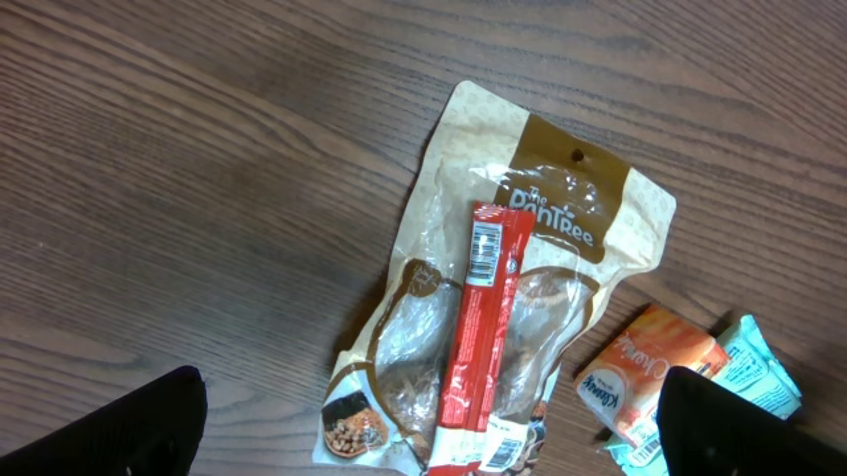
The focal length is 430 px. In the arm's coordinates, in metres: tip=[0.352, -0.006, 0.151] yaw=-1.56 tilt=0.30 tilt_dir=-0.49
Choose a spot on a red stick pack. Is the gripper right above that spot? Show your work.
Red stick pack: at (500, 224)
Going straight down, the gripper lands at: (383, 244)
Gap right in the image ≈ 0.058 m
Gap up in the image ≈ 0.016 m
Image right, in the arm's axes = (cos(yaw), sin(yaw)) = (cos(-1.56), sin(-1.56)) = (0.011, -1.000)
Image up, in the arm's axes = (-sin(yaw), cos(yaw)) = (1.000, 0.011)
Move = gap right × image right + gap up × image up = 0.058 × (0.011, -1.000) + 0.016 × (1.000, 0.011) = (0.017, -0.058) m
Goal = tip + move = (0.352, -0.006) + (0.017, -0.058) = (0.369, -0.064) m
Length of the move = √(0.017² + (-0.058)²) = 0.060 m
Lined up (within 0.02 m)? 0.060 ≥ 0.02, so no
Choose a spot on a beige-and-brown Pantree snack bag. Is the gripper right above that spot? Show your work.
Beige-and-brown Pantree snack bag: at (504, 160)
Going straight down, the gripper lands at: (383, 244)
Gap right in the image ≈ 0.064 m
Gap up in the image ≈ 0.048 m
Image right, in the arm's axes = (cos(yaw), sin(yaw)) = (cos(-1.56), sin(-1.56)) = (0.011, -1.000)
Image up, in the arm's axes = (-sin(yaw), cos(yaw)) = (1.000, 0.011)
Move = gap right × image right + gap up × image up = 0.064 × (0.011, -1.000) + 0.048 × (1.000, 0.011) = (0.049, -0.063) m
Goal = tip + move = (0.352, -0.006) + (0.049, -0.063) = (0.401, -0.069) m
Length of the move = √(0.049² + (-0.063)²) = 0.080 m
Lined up (within 0.02 m)? 0.080 ≥ 0.02, so no
